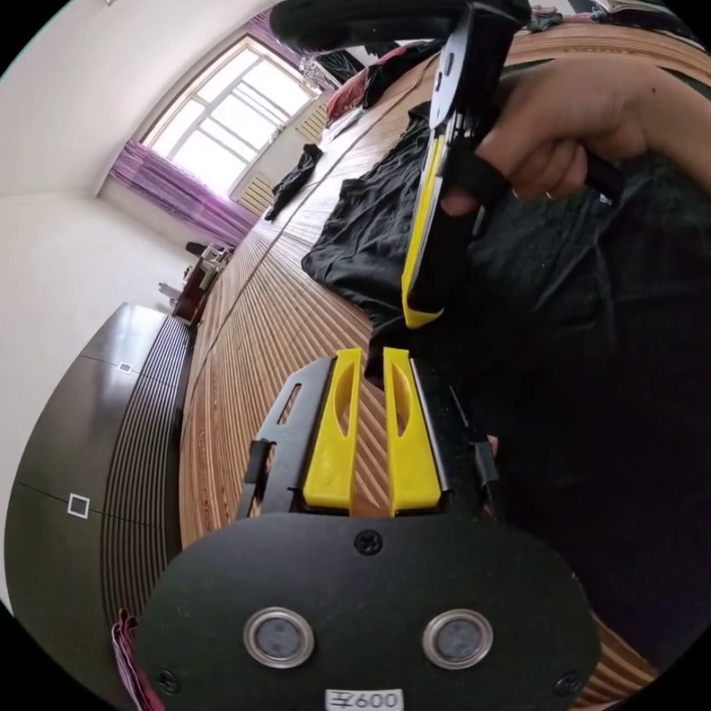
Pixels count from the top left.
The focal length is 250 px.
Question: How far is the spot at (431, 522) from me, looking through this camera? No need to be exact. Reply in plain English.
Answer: The camera is separated from the spot at (431, 522) by 5 cm.

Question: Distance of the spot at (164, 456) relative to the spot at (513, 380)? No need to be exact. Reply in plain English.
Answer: The real-world distance between the spot at (513, 380) and the spot at (164, 456) is approximately 154 cm.

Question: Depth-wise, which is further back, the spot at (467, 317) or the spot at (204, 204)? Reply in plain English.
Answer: In terms of distance to the camera, between the spot at (467, 317) and the spot at (204, 204) the larger belongs to the spot at (204, 204).

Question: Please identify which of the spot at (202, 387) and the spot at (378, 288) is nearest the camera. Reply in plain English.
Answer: In the depth comparison of the spot at (202, 387) and the spot at (378, 288), the closer one is the spot at (378, 288).

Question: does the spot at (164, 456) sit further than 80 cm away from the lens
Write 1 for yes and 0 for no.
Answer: 1

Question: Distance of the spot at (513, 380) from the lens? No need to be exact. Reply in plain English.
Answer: Measured from the camera, the spot at (513, 380) is 18 cm away.

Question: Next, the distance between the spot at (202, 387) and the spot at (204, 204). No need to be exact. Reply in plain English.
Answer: The distance separating the spot at (202, 387) and the spot at (204, 204) is roughly 494 cm.

